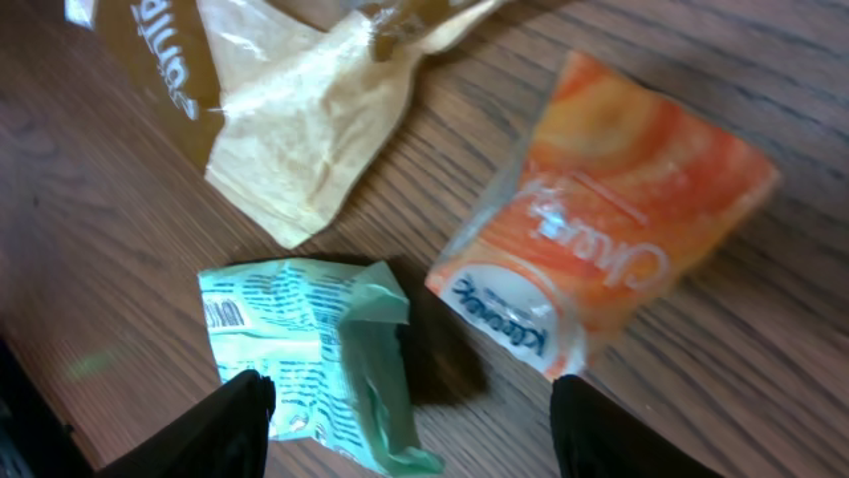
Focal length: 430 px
Operator: How far is the fingertip position from the white barcode label?
Robot: 5 inches
Operator: Where do I need to move, side to side and up and down, to be pointing at the orange snack bag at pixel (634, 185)?
Robot: right by 2 inches, up by 2 inches
Operator: Is the pointing axis of your fingers within 0.9 inches of the packet at pixel (308, 345)?
Robot: no
Operator: how much further forward from the jaw tips to the packet at pixel (308, 345)
Robot: 2 inches
